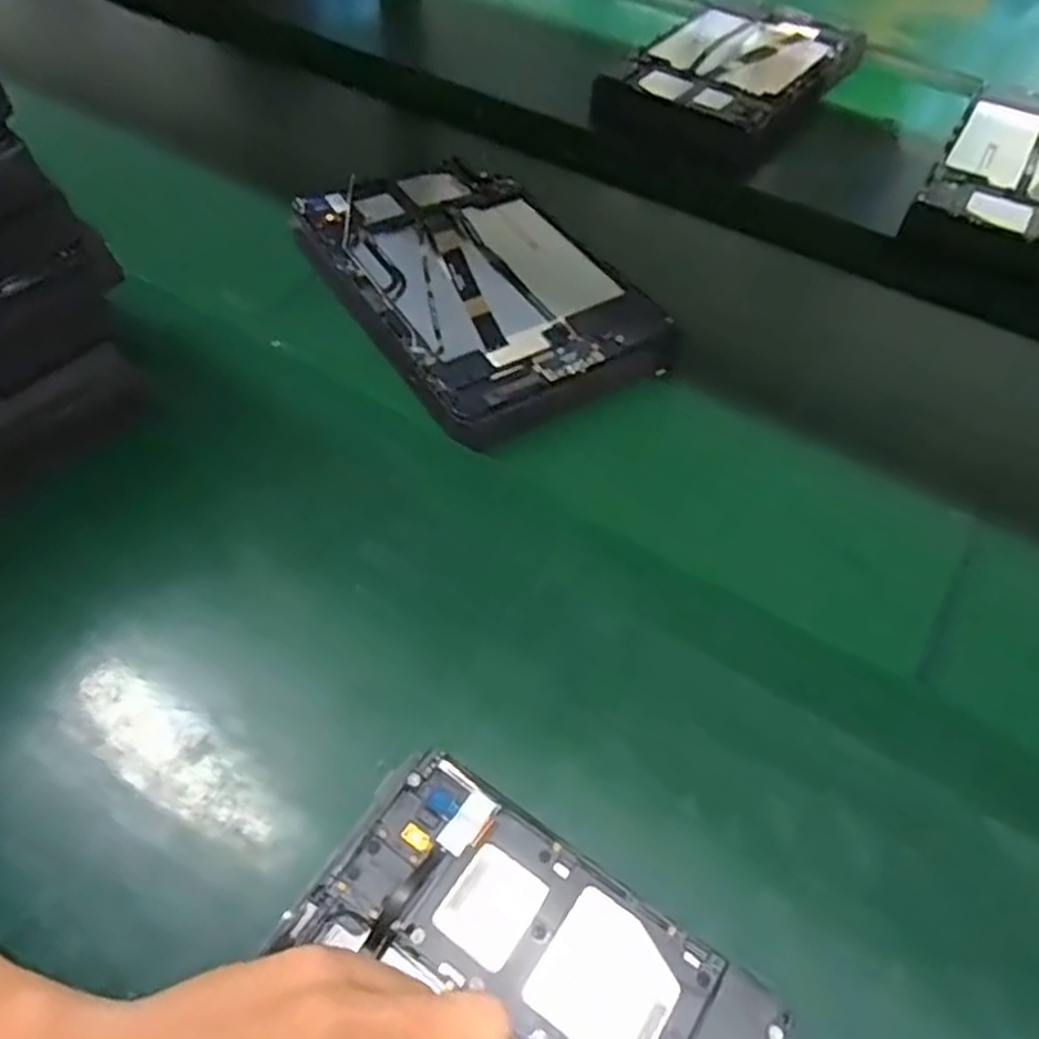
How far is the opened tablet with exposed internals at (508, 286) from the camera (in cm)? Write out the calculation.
Edges: (294, 201), (673, 362)
Real size ≈ 27.1 cm
Apparent size = √((673 − 294)² + (362 − 201)²) = 412 px
Focal length ≈ 780 px
Depth = focal length × real size / apparent size = 780 × 27.1 / 412 = 51.3 cm
